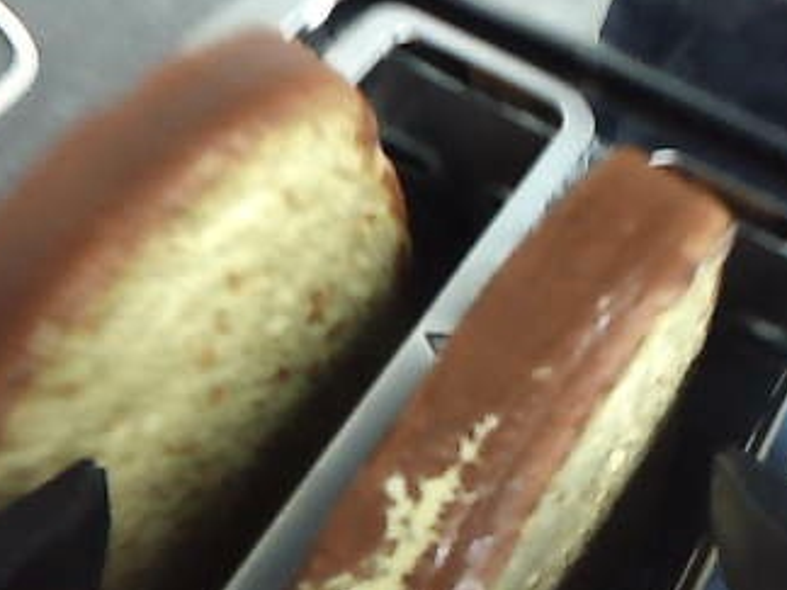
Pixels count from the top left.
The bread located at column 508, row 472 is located 12 millimetres from the end effector's fingertips.
